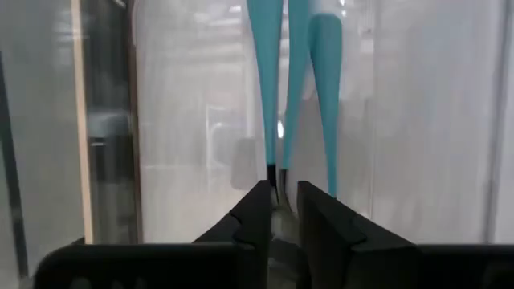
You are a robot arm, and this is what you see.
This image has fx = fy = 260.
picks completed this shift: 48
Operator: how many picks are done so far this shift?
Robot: 48 picks are done so far this shift.
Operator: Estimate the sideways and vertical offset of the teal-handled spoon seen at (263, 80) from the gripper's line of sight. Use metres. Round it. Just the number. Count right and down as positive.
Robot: (-0.01, -0.04)
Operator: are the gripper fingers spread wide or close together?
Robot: The black fingers are close together, with only a narrow gap at the tips.
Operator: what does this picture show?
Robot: A black gripper reaches over a pale, shiny surface towards some long teal-handled utensils lying side by side.
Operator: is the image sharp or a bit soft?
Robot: It's a bit soft and blurry, with some glare in places.
